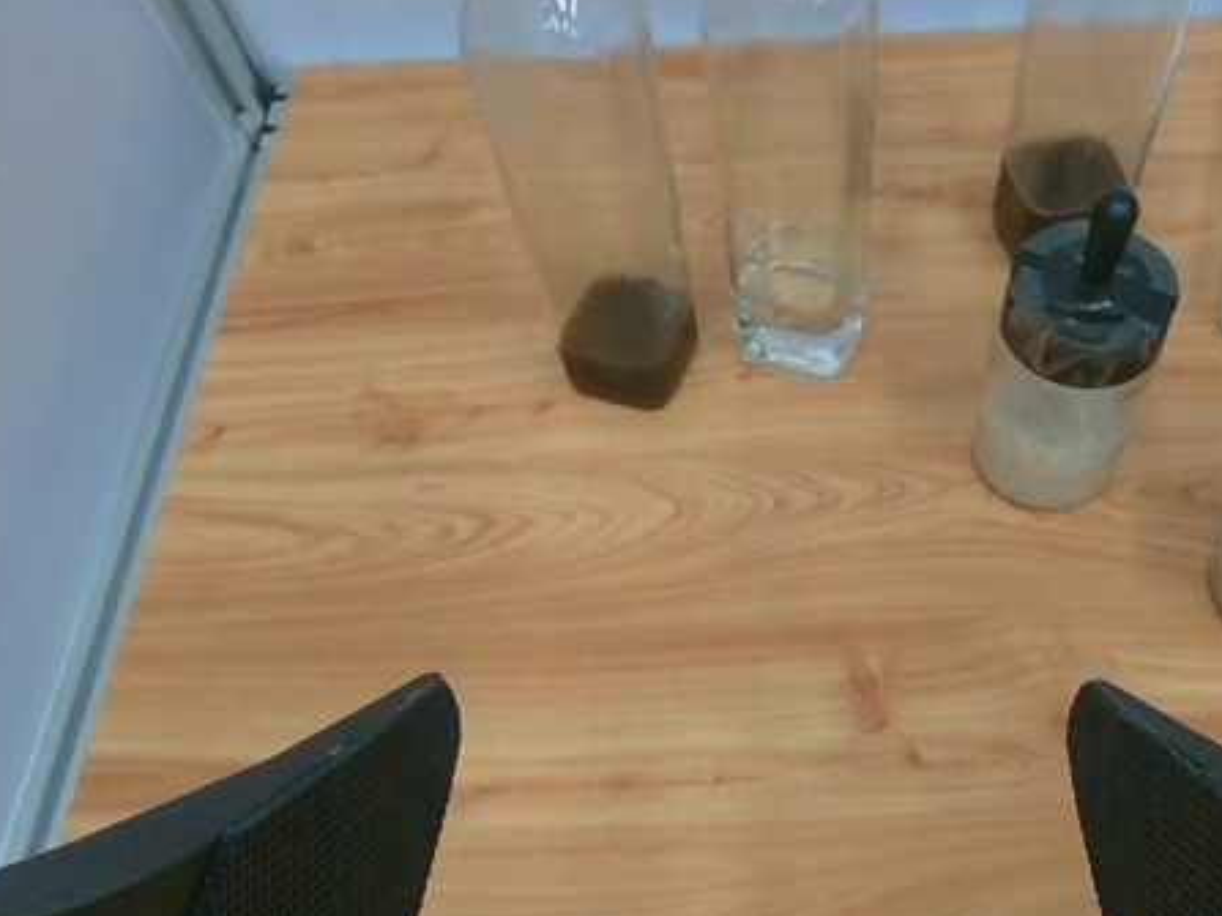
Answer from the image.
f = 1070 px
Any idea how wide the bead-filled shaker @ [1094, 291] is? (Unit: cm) 5.8
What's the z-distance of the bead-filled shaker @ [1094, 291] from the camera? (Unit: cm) 38.2
